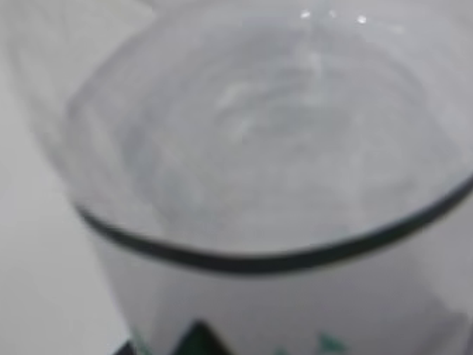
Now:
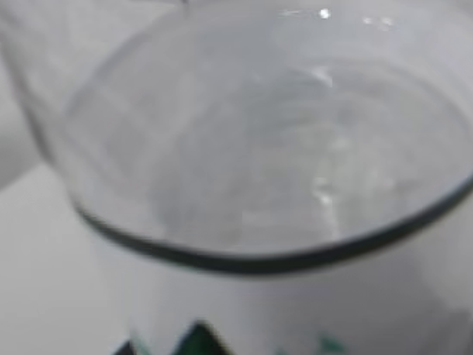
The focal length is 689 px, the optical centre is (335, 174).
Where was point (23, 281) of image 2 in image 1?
out of view
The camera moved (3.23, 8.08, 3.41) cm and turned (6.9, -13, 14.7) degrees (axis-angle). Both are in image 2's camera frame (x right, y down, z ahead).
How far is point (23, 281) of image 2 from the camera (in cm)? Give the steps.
In image 1: out of view, so can't triangulate
Depth ≈ 27.4 cm
